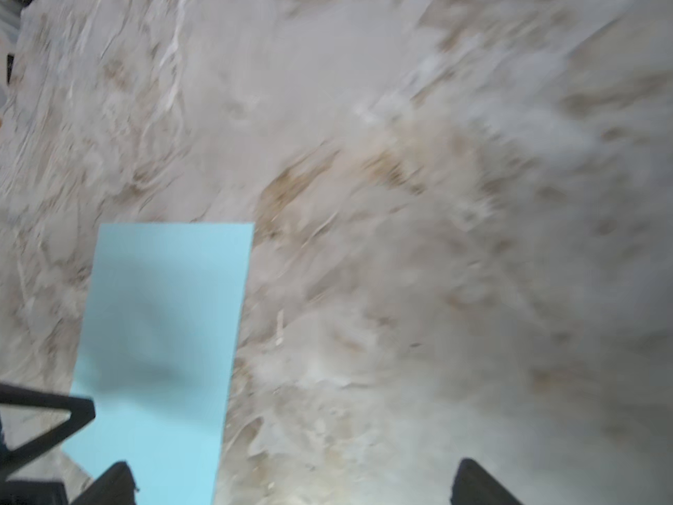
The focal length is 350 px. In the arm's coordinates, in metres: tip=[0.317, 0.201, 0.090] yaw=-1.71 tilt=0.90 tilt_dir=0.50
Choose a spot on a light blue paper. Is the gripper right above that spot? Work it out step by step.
Light blue paper: at (167, 280)
Where the gripper would land: (391, 433)
Error right in the image ≈ -0.161 m
Error up in the image ≈ 0.082 m
Image right, in the arm's axes = (cos(yaw), sin(yaw)) = (cos(-1.71), sin(-1.71)) = (-0.139, -0.990)
Image up, in the arm's axes = (-sin(yaw), cos(yaw)) = (0.990, -0.139)
Move = error right × image right + error up × image up = -0.161 × (-0.139, -0.990) + 0.082 × (0.990, -0.139) = (0.104, 0.148) m
Target = tip + move = (0.317, 0.201) + (0.104, 0.148) = (0.421, 0.349) m
Length of the move = √(0.104² + 0.148²) = 0.181 m
Lined up (within 0.02 m)? 0.181 ≥ 0.02, so no
